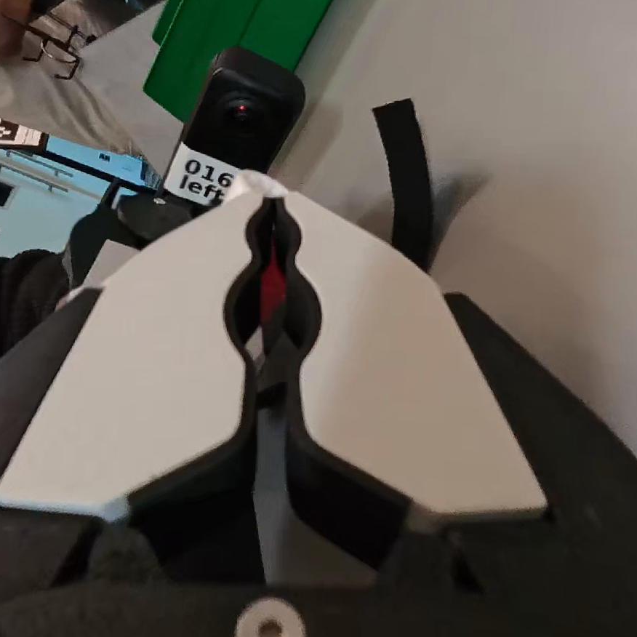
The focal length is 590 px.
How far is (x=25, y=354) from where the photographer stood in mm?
83

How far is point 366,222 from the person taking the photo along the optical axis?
274 millimetres

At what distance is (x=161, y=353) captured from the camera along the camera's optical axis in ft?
0.277

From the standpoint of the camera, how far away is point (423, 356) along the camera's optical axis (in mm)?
88

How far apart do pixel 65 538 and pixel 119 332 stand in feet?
0.104

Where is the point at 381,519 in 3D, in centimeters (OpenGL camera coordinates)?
(0.7, -2.2, -7.3)

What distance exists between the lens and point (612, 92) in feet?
0.561

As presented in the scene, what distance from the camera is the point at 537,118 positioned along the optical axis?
0.196 meters

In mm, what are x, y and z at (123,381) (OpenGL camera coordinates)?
(-27, -8, -80)

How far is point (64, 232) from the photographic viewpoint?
467.0 centimetres

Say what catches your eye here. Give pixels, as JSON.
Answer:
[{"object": "thin black strap", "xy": [269, 356]}]

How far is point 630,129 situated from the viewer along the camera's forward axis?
163mm
